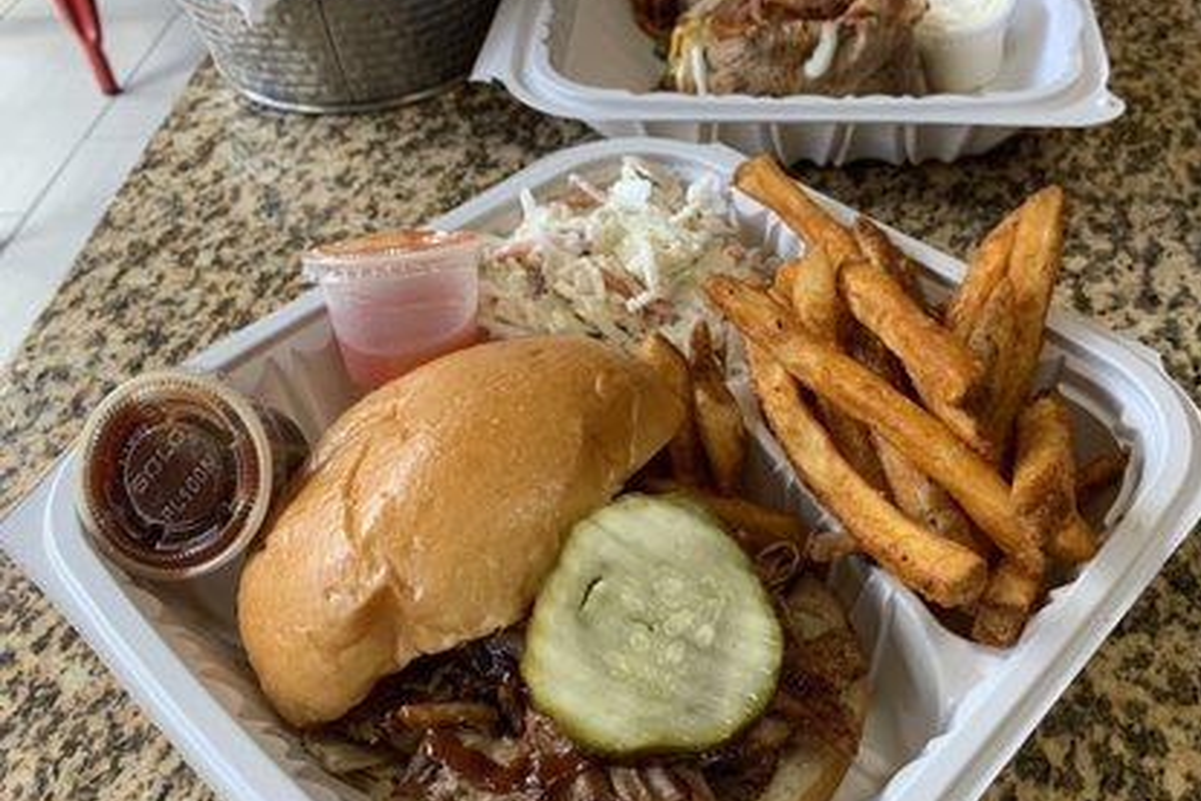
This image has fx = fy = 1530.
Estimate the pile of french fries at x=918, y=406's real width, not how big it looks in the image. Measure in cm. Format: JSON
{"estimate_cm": 9.4}
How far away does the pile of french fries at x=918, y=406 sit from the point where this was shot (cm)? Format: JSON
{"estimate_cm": 35.2}
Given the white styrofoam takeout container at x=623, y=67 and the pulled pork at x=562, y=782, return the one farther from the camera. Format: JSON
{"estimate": "white styrofoam takeout container"}
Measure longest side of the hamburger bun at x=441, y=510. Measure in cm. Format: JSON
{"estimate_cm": 10.4}
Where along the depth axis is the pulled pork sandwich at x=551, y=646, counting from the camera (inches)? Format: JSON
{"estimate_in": 12.6}
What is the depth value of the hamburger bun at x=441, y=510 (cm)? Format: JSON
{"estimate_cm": 32.4}
